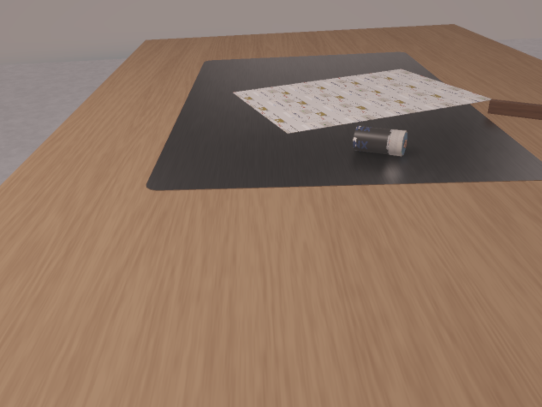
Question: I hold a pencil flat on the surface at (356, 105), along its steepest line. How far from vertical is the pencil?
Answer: 90°.

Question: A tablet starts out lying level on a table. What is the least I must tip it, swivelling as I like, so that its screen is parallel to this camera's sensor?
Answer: 63°.

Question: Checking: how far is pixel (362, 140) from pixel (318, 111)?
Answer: 6.3 inches.

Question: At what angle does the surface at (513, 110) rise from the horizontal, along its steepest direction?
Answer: 90°.

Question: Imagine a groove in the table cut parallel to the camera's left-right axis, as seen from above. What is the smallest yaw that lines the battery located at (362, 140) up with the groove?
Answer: 24°.

